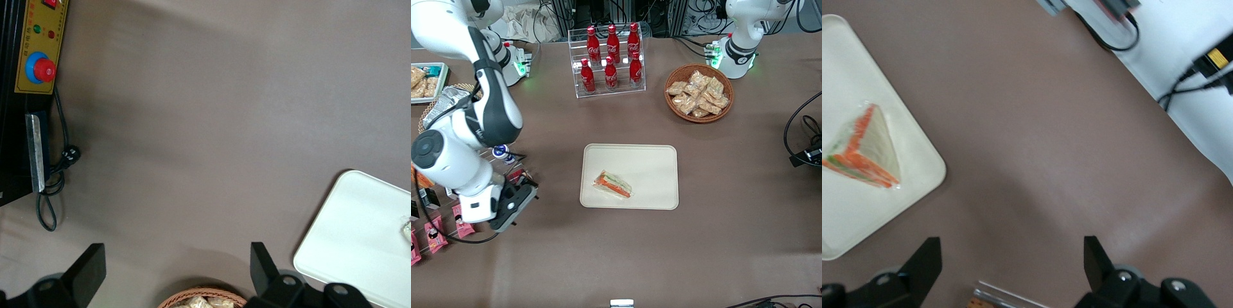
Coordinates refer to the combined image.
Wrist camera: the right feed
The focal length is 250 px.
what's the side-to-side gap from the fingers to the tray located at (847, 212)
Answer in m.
Left: 0.311 m
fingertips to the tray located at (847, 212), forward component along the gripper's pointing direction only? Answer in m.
0.263 m
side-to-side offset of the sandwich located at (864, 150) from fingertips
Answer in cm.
Left: 23.2 cm
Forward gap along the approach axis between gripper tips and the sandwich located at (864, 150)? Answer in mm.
207 mm
